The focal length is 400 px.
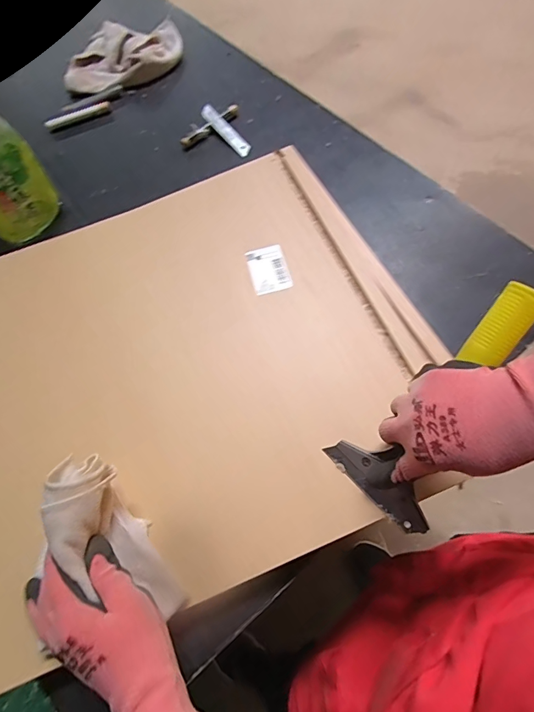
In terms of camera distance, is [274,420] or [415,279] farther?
[415,279]

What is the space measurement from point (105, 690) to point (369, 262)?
446mm

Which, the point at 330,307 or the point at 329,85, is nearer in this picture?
the point at 330,307

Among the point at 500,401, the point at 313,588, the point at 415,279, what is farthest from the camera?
the point at 313,588

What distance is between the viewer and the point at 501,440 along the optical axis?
0.828ft

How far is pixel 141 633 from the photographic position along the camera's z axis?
286 millimetres

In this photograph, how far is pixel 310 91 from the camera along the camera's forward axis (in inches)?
68.20

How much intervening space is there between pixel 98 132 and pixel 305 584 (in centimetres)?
106.2

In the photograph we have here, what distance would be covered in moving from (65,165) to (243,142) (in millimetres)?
265

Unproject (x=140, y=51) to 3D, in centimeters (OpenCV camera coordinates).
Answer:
(-20.7, -49.7, 66.1)

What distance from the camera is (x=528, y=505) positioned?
111.9cm

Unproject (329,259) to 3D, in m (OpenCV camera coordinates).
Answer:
(0.071, -0.109, 0.460)

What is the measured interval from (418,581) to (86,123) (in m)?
0.786

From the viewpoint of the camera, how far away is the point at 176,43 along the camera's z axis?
0.684m

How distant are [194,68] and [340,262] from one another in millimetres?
476

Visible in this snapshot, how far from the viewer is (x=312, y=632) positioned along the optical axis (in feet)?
3.195

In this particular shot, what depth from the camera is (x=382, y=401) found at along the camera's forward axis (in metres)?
0.406

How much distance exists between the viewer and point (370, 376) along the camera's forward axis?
1.355 ft

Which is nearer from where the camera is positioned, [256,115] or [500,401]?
[500,401]

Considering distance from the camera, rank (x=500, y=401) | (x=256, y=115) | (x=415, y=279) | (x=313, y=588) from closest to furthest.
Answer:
1. (x=500, y=401)
2. (x=415, y=279)
3. (x=256, y=115)
4. (x=313, y=588)

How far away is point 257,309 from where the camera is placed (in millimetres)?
448

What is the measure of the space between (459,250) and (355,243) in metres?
0.134

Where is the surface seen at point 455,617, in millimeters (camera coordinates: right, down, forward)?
(179, 249, 385)
